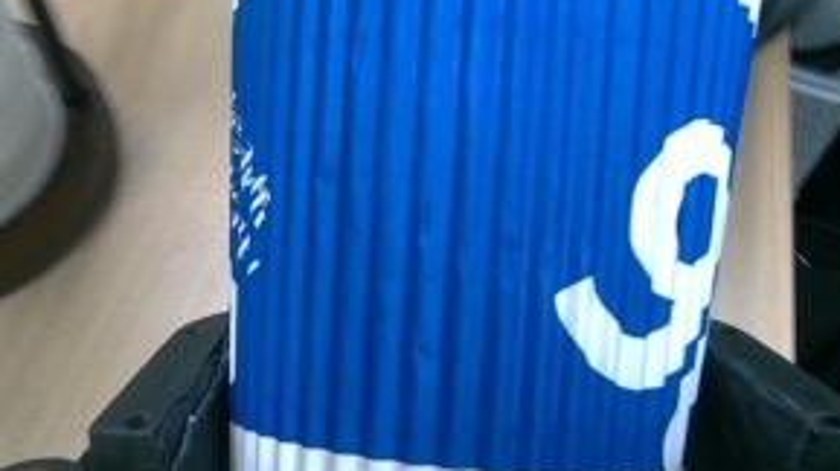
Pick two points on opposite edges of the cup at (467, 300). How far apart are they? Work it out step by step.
Actual size ≈ 5.2 cm
Edges: (233, 300), (710, 300)
Apparent size = 710 − 233 = 477 px
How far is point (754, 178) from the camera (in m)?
0.218
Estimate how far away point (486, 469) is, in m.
0.063
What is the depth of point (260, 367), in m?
0.070
